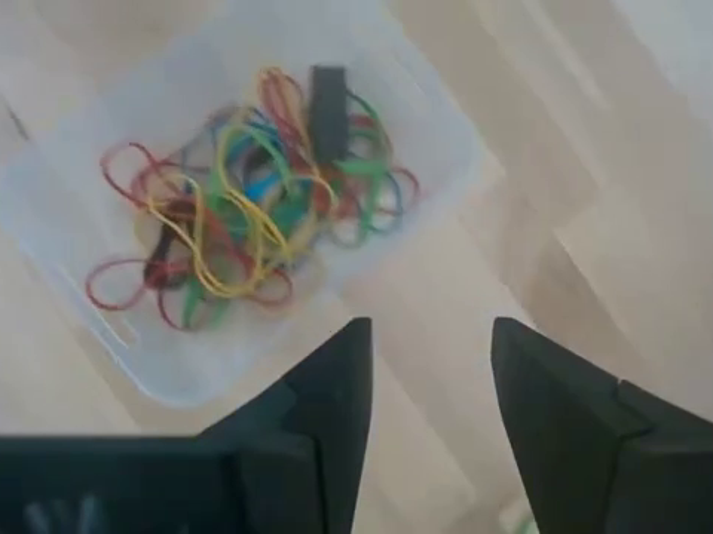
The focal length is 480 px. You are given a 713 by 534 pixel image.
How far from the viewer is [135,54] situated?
305 mm

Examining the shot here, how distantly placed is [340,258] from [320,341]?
0.053m

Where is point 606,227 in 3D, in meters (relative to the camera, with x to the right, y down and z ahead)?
(0.171, -0.027, 0.320)

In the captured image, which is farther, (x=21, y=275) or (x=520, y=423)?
(x=21, y=275)

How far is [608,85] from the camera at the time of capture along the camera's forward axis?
32.9 cm

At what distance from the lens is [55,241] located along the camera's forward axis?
0.292 m

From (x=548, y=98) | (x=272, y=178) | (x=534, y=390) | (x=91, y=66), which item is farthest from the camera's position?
(x=548, y=98)

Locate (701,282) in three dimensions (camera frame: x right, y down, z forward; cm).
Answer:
(24.1, 1.1, 32.2)

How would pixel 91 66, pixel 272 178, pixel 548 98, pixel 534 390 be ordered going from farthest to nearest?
pixel 548 98
pixel 91 66
pixel 272 178
pixel 534 390

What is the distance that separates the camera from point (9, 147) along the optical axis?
0.966 feet

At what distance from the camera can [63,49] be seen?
0.302 m

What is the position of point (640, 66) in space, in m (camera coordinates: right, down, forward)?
(0.203, -0.144, 0.333)

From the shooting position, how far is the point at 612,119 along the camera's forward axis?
0.328 metres

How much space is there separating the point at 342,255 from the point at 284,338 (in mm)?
62

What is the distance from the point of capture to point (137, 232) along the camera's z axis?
0.969 feet

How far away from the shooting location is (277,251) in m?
0.284

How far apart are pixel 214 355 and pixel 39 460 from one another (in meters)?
0.267

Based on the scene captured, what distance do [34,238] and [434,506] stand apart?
0.953 feet

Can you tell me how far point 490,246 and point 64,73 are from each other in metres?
0.288

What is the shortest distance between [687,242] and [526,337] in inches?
12.09

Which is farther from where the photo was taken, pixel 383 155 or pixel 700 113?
pixel 700 113

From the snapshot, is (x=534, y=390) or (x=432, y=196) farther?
(x=432, y=196)

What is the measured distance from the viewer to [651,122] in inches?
12.98
